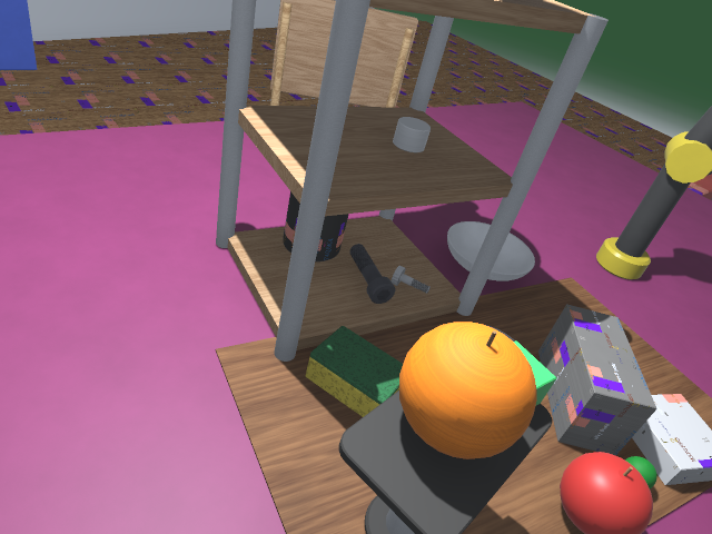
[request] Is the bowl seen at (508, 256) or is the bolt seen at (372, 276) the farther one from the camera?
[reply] The bowl sits farther back.
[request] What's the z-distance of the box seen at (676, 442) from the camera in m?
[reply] 0.515 m from the camera.
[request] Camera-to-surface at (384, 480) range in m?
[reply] Roughly 0.295 m from the viewpoint.
